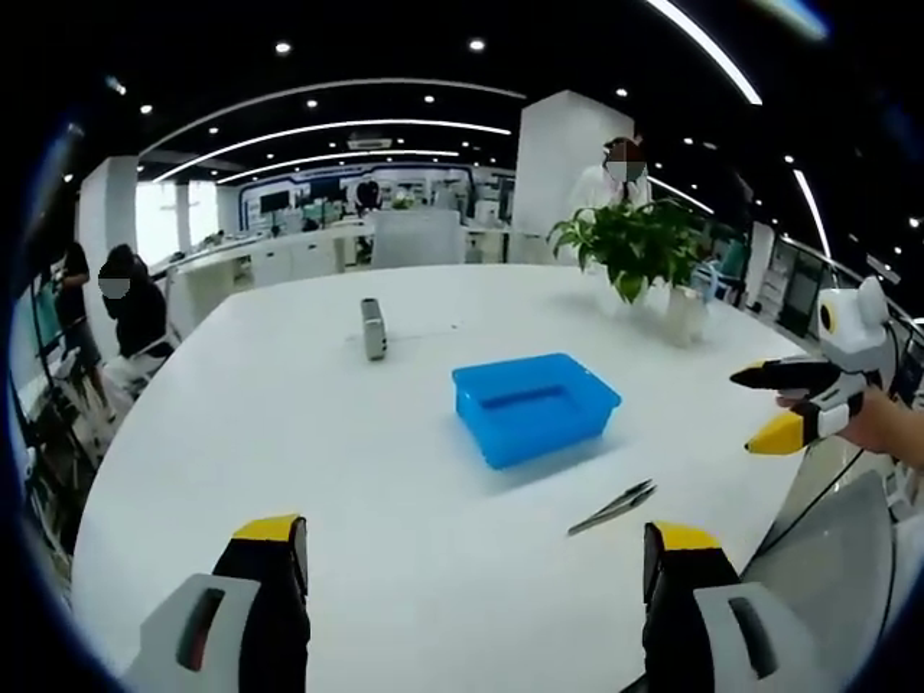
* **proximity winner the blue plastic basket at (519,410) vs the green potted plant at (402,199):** The blue plastic basket.
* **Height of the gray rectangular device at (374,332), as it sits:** 70 mm.
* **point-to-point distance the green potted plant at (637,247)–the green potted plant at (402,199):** 5030 mm.
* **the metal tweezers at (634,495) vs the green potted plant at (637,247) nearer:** The metal tweezers.
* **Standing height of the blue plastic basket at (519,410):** 52 mm.
